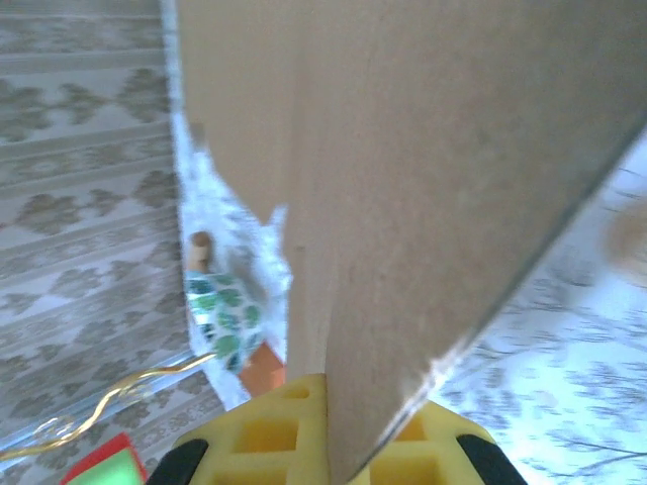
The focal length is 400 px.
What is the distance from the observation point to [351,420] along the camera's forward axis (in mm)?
66

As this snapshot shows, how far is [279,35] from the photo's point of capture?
0.267m

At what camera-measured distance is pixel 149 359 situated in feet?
2.766

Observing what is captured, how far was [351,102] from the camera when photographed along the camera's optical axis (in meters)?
0.226

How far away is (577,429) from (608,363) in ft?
0.142

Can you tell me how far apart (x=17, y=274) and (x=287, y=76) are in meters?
0.483

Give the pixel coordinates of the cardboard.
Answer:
(455, 152)

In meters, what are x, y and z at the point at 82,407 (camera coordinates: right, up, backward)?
(-0.494, -0.335, -0.789)

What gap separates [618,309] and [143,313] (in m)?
0.746

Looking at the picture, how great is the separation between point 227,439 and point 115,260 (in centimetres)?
62.5

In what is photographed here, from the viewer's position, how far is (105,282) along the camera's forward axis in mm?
624

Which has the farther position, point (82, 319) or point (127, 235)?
point (82, 319)

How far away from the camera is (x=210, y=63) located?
1.181ft

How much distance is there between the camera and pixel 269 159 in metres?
0.332

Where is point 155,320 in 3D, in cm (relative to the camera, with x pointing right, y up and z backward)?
(-33.5, -15.4, -76.8)

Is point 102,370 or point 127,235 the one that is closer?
point 127,235

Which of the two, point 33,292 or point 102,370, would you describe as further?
point 102,370

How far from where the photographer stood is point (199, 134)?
0.432 m
